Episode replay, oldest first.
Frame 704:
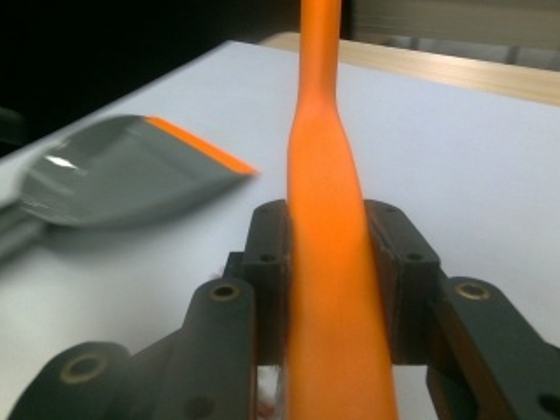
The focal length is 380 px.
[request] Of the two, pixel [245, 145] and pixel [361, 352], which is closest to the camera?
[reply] pixel [361, 352]
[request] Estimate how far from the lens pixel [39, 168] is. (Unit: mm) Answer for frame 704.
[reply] 322
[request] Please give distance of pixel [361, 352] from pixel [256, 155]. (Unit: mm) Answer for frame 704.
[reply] 271
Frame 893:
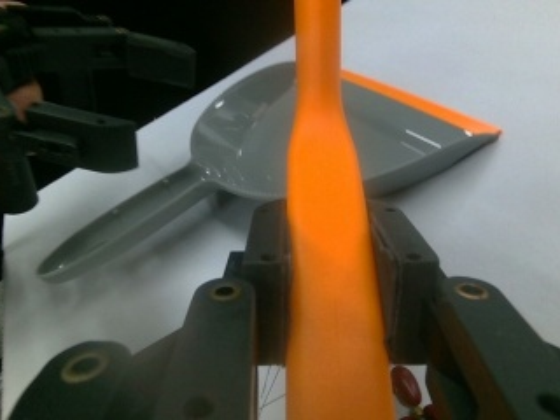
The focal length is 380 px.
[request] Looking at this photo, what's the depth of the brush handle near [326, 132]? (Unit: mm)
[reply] 97
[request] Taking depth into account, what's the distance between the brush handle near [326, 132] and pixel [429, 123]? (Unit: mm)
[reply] 159
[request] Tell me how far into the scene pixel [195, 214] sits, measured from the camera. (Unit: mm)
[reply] 258
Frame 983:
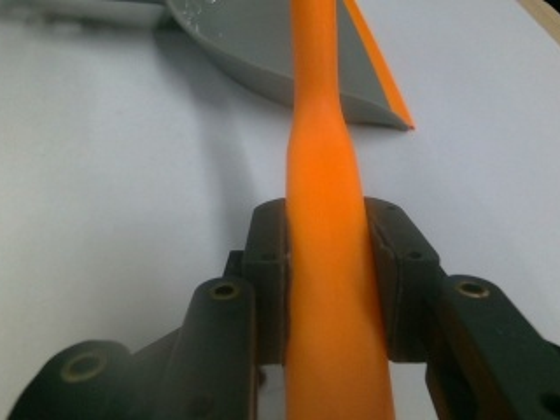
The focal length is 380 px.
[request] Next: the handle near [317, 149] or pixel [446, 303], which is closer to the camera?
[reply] pixel [446, 303]
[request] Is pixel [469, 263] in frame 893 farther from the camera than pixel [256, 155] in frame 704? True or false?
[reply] False
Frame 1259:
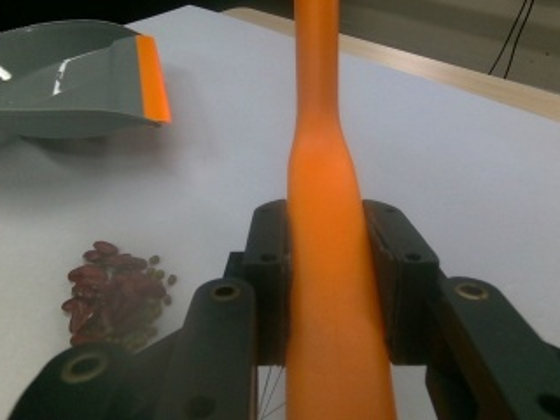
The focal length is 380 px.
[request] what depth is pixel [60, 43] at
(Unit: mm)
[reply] 352
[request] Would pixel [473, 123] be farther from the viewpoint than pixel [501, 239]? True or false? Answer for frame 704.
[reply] True
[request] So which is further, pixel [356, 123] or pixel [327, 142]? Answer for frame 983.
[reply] pixel [356, 123]
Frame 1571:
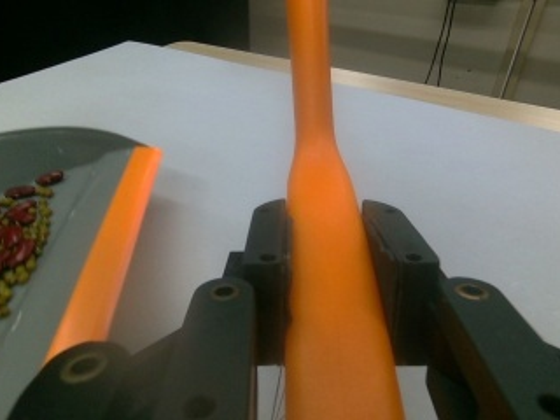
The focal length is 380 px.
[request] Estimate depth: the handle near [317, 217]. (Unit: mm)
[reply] 106
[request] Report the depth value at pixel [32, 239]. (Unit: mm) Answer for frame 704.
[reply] 306
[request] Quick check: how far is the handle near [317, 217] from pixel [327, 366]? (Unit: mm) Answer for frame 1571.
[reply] 44
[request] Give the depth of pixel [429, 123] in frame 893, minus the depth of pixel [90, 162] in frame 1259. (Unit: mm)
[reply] -62
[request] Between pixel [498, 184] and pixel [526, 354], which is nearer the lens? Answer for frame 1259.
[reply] pixel [526, 354]
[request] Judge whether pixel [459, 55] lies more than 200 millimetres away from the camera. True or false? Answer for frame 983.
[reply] True
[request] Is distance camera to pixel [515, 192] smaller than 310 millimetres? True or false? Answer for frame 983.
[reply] True
